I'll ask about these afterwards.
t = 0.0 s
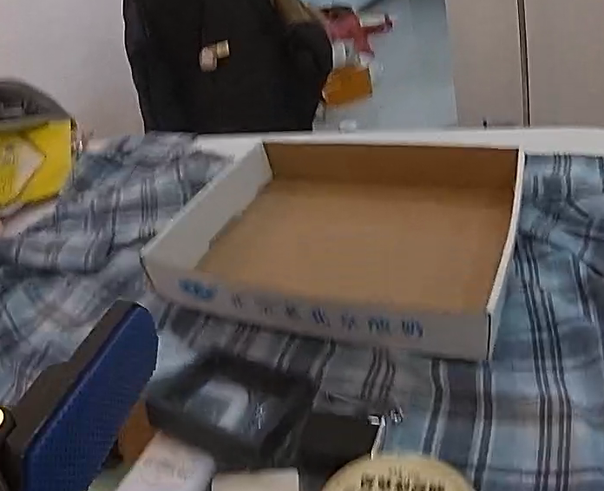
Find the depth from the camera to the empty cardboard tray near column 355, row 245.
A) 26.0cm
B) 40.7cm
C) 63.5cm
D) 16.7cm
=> B)
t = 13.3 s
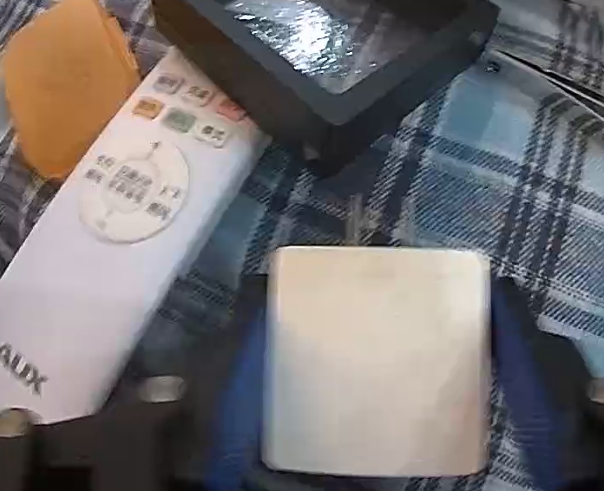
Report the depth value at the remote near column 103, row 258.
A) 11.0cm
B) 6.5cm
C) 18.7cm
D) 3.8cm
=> A)
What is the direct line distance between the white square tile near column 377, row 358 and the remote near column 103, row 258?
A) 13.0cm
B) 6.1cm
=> B)
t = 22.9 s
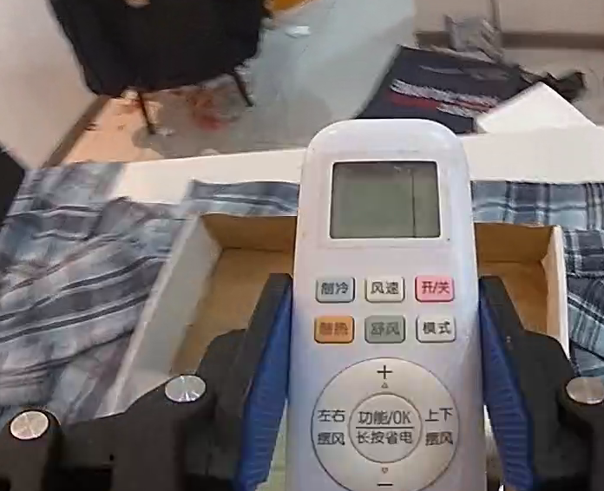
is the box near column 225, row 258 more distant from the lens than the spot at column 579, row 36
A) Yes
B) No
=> B)
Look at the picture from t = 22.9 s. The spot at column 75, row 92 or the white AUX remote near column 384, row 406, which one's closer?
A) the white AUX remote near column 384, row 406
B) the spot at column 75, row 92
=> A)
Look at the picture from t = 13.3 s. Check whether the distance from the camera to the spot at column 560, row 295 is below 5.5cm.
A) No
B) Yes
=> A)
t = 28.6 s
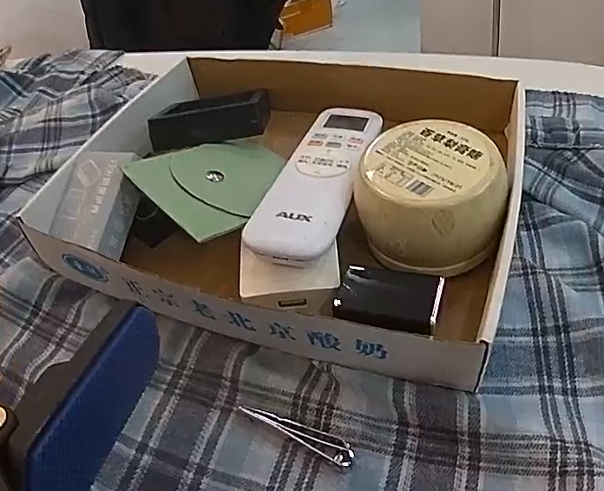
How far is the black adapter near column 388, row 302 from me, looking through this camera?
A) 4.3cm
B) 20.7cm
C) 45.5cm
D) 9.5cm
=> B)
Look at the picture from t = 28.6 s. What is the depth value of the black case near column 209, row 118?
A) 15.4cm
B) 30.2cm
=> B)
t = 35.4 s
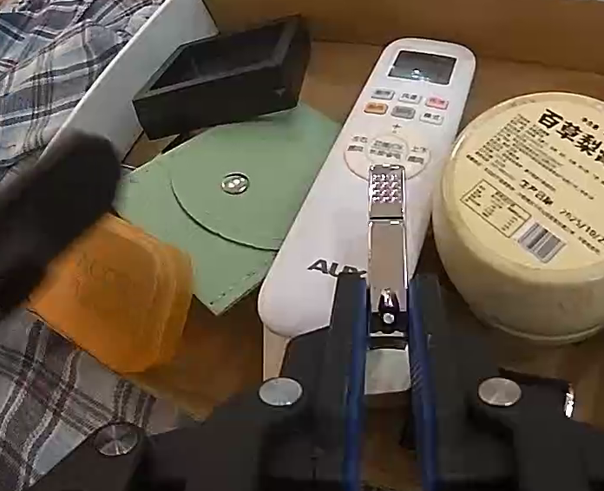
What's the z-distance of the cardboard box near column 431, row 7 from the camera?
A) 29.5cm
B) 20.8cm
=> B)
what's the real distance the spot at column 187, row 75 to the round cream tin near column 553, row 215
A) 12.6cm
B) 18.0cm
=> B)
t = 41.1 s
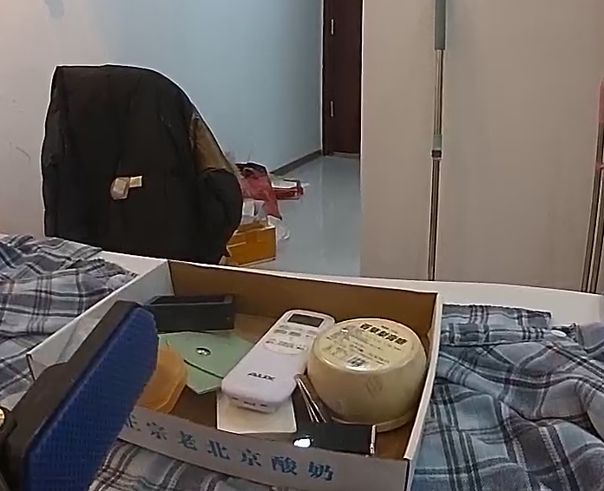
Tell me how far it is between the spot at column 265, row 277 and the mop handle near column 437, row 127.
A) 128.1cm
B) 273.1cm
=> A)
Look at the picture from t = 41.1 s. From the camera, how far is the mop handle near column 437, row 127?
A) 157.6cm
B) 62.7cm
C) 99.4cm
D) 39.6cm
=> A)
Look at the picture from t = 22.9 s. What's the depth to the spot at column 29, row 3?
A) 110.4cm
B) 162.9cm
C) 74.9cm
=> B)
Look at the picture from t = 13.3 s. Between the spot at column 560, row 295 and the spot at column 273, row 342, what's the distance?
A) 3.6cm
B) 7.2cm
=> B)
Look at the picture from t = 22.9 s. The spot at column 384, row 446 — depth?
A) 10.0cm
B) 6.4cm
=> A)
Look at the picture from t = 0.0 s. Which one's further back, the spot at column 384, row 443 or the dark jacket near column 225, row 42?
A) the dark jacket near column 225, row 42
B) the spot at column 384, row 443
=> A)
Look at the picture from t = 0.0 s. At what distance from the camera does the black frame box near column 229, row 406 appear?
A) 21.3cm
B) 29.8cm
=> B)
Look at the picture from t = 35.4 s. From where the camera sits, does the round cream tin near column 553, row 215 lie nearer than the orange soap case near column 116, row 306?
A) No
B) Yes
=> B)
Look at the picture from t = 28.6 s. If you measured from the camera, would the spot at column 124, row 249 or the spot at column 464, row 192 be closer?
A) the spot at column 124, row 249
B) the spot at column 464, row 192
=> B)
